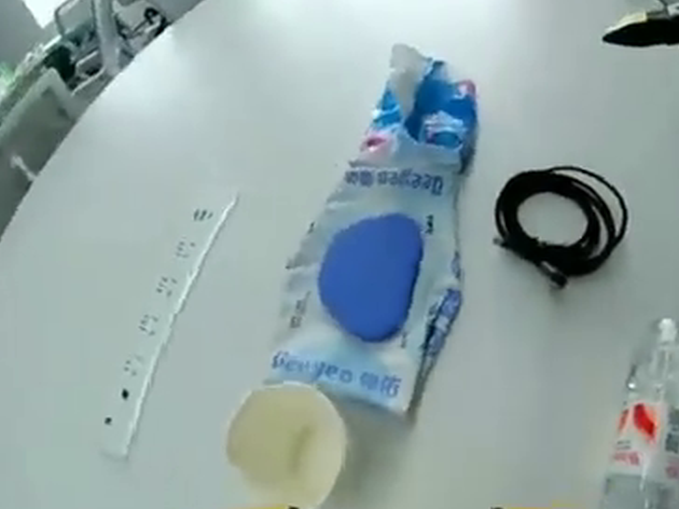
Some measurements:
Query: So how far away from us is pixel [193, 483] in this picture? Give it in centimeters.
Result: About 28.3 cm.
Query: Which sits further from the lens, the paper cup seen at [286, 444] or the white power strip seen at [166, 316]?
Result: The white power strip, it's more distant.
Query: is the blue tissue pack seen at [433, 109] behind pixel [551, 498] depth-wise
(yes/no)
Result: Yes.
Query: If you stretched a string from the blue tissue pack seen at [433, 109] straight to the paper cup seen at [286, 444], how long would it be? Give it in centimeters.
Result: Estimated: 32.3 cm.
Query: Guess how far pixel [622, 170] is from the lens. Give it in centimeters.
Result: About 31.9 cm from the camera.
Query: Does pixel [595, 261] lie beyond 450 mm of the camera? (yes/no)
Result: No.
